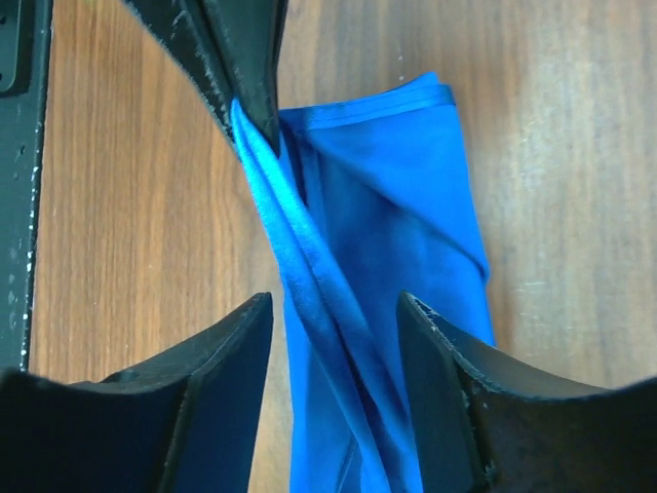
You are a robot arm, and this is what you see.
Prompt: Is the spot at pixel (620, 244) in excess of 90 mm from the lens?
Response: Yes.

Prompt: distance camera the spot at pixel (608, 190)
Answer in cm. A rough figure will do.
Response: I'd say 16 cm.

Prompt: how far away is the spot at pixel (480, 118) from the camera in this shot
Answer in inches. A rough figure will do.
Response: Depth: 7 in.

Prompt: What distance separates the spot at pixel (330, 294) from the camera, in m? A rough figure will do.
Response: 0.13 m or so.

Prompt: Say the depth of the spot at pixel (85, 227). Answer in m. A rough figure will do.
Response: I'd estimate 0.25 m.

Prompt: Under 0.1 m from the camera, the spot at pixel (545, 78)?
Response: No.

